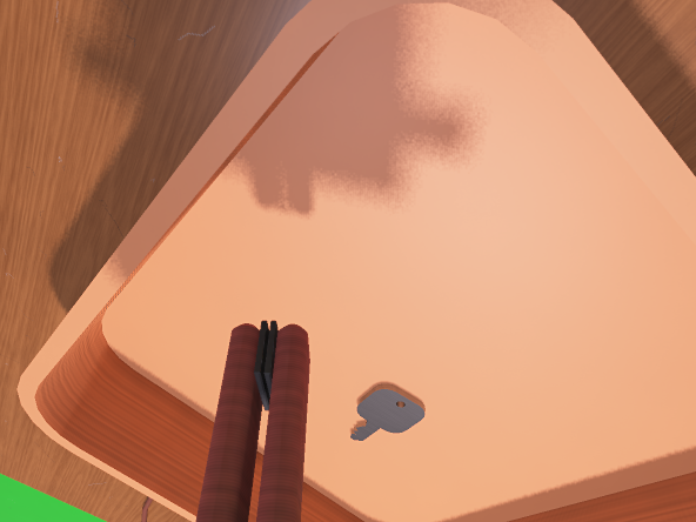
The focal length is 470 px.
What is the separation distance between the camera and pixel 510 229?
148mm

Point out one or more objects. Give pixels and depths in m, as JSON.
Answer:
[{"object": "key", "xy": [387, 412], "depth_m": 0.209}, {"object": "tray", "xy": [421, 279], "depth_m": 0.166}]

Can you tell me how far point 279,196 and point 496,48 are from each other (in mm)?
79

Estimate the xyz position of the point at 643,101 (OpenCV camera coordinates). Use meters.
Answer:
(0.077, -0.042, 0.123)

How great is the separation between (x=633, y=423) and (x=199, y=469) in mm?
192

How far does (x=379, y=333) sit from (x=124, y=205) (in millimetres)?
109

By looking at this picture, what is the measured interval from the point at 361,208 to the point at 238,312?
0.074 metres

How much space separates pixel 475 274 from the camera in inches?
6.33

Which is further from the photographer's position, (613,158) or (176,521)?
(176,521)

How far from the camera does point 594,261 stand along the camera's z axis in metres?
0.149

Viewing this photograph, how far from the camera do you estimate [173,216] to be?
116mm

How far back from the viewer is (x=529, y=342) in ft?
0.571

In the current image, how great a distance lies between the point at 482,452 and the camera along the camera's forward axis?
21.8cm

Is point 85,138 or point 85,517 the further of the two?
point 85,517

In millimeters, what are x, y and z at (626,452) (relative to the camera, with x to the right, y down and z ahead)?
(117, 80, 200)

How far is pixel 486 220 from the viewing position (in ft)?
0.485

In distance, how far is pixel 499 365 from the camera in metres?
0.184

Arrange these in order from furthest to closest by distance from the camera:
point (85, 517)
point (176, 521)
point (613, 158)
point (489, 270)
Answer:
point (85, 517) → point (176, 521) → point (489, 270) → point (613, 158)
